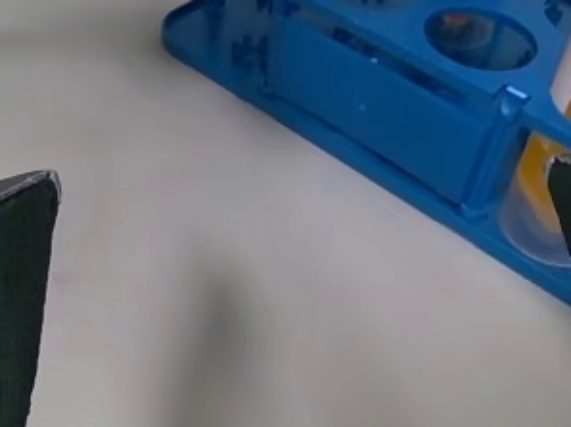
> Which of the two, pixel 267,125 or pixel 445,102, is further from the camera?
Pixel 267,125.
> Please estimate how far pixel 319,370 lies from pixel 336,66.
8.1 centimetres.
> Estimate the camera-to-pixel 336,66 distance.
20.2 centimetres.
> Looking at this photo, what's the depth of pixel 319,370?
16.8 centimetres.
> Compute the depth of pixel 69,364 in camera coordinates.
16.2 centimetres.
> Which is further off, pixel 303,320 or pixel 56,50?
Pixel 56,50.
